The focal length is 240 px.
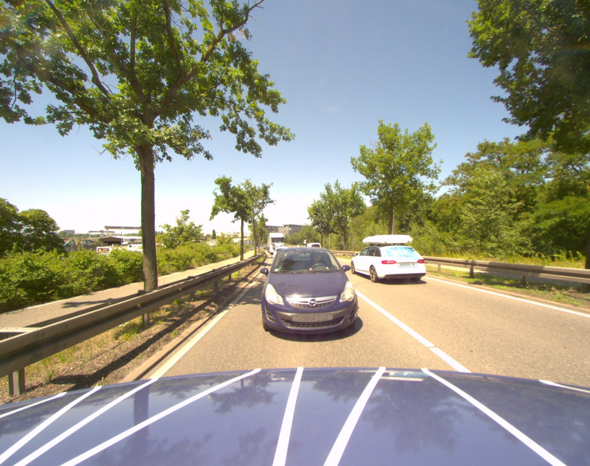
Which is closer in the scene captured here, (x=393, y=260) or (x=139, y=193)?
(x=139, y=193)

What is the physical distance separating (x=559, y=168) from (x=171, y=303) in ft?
89.3

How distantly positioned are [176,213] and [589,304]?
25.6m

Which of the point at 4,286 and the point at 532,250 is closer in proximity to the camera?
the point at 4,286

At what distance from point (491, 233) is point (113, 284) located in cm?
2298

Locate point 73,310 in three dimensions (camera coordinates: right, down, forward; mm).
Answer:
(-5456, 1912, 5988)

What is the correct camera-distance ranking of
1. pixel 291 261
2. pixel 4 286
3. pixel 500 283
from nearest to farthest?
1. pixel 291 261
2. pixel 4 286
3. pixel 500 283

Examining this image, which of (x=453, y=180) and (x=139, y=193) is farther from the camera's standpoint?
(x=453, y=180)

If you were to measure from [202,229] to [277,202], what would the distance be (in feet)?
34.7

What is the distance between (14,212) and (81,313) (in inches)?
329

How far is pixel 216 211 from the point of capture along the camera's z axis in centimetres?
1586

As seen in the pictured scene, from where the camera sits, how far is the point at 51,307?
6144 mm

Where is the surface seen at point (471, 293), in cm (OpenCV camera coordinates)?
(542, 187, 719)

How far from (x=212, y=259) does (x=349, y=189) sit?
19.4 meters

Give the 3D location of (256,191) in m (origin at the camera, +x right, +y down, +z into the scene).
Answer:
(-4.57, -4.88, 29.36)

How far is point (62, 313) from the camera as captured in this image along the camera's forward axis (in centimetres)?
574

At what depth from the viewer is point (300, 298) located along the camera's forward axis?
3.75 meters

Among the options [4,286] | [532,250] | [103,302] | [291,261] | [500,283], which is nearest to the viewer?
[291,261]

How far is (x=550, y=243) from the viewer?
17.7 metres

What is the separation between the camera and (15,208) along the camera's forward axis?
471 inches

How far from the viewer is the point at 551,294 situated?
20.9ft

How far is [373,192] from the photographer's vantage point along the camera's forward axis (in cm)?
1705

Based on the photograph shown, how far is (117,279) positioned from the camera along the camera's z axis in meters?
8.64
